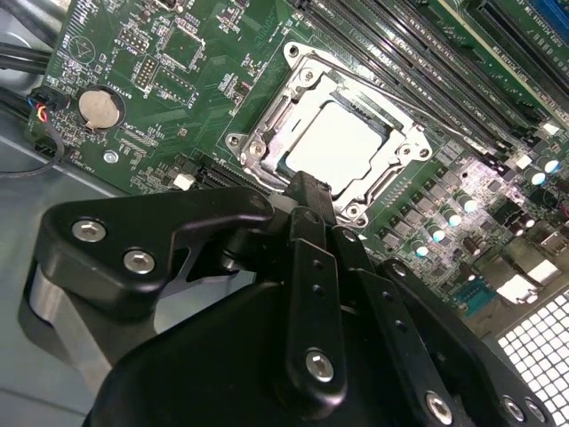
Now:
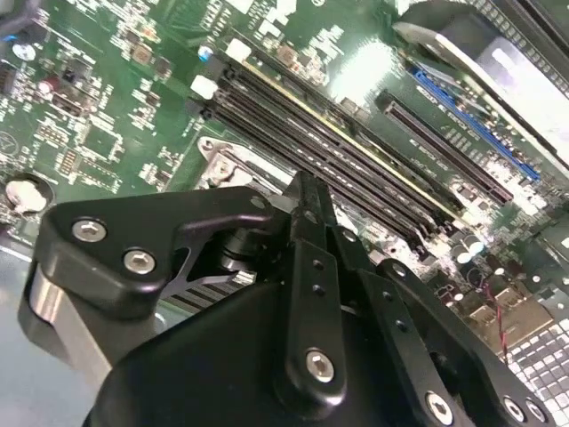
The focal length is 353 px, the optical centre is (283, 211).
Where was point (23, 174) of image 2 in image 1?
[97, 87]
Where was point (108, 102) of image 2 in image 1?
[195, 1]
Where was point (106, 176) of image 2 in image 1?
[183, 88]
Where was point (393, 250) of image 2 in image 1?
[464, 174]
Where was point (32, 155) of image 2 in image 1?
[109, 64]
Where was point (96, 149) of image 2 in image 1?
[177, 56]
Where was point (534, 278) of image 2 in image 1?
out of view
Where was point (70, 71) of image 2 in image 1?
out of view
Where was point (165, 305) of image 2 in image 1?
hidden
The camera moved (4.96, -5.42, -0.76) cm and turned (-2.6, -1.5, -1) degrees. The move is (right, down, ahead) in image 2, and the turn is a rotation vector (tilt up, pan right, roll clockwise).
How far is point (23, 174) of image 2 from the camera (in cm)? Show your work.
Match in image 1: (97, 87)
Lens distortion: small
With the camera's turn undone = (97, 87) rotated by (2.6, 1.5, 1) degrees = (108, 67)
Disparity in y = 67 - 174 = -107 px
Pixels from centre = 67 - 211 = -144 px
Depth = (focal length * move down - pixels from centre * move ahead) / disparity = (353 * (-5.42) - (-144) * (-0.76)) / (-107) = (-1913.26 - 109.44) / (-107) = -2022.7 / (-107) = 18.9 cm
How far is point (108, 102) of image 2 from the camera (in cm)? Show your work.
Match in image 1: (195, 1)
Lens distortion: small
With the camera's turn undone = (195, 1) rotated by (2.6, 1.5, 1) degrees = (206, -21)
Disparity in y = -21 - 102 = -123 px
Pixels from centre = -21 - 211 = -232 px
Depth = (focal length * move down - pixels from centre * move ahead) / disparity = (353 * (-5.42) - (-232) * (-0.76)) / (-123) = (-1913.26 - 176.32) / (-123) = -2089.58 / (-123) = 17.0 cm
